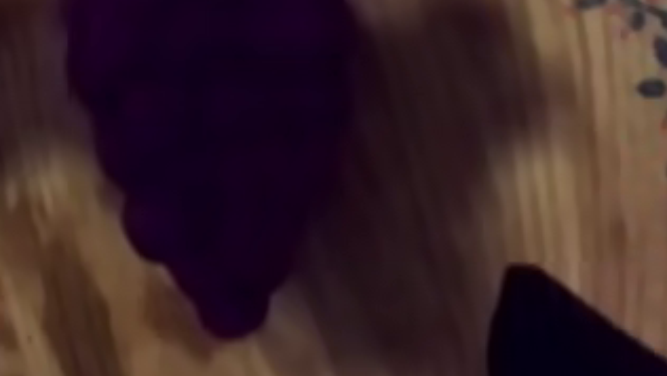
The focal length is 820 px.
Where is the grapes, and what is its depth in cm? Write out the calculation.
Pixel: (214, 39)
Edges: (81, 101), (351, 9)
Size in pixels = sqrt((351 - 81)**2 + (101 - 9)**2) = 285 px
Real size ~ 6.1 cm
Distance = focal length * real size / size in pixels = 820 * 6.1 / 285 = 17.6 cm
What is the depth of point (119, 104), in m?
0.172
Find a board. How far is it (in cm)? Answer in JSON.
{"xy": [547, 144], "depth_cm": 19.9}
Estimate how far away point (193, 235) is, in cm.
18.0
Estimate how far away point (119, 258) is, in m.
0.232
